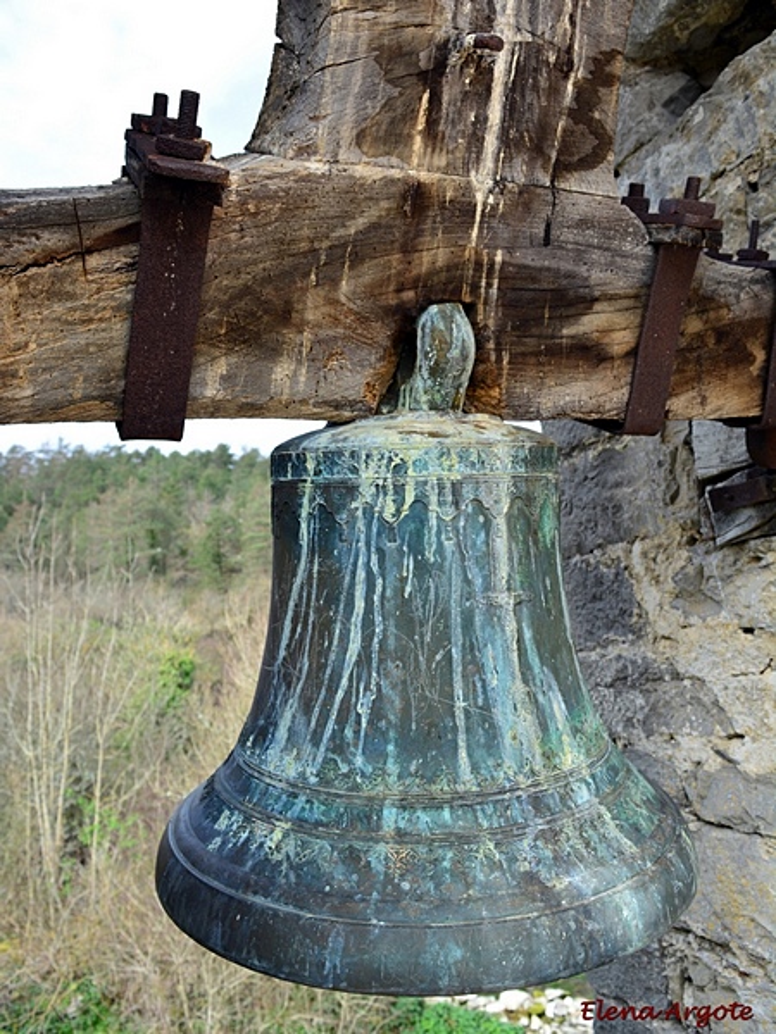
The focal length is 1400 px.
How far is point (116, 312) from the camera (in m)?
1.195
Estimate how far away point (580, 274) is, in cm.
137.0
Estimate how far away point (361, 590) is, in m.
1.204
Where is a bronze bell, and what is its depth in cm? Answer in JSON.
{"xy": [421, 729], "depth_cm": 118.0}
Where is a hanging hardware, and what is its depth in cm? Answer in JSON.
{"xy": [166, 262], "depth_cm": 118.8}
